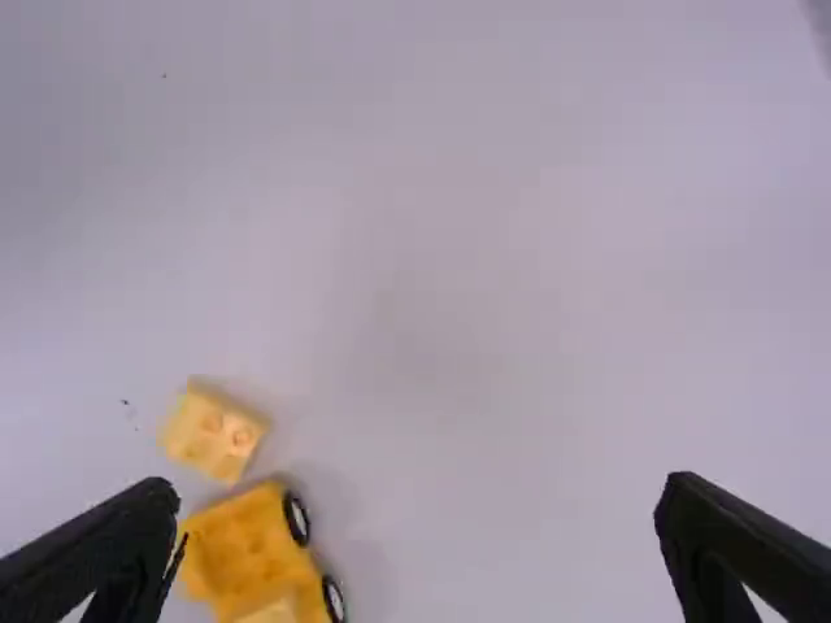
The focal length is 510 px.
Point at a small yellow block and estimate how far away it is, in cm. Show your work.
Position in the image: (212, 434)
Edge pixels: (174, 414), (250, 453)
Apparent size = sqrt((250 - 174)**2 + (453 - 414)**2) = 85 px
Physical size ~ 3.9 cm
Depth = focal length * physical size / apparent size = 510 * 3.9 / 85 = 23.4 cm
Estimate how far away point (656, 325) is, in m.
0.27
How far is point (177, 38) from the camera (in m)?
0.24
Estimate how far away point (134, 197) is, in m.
0.24
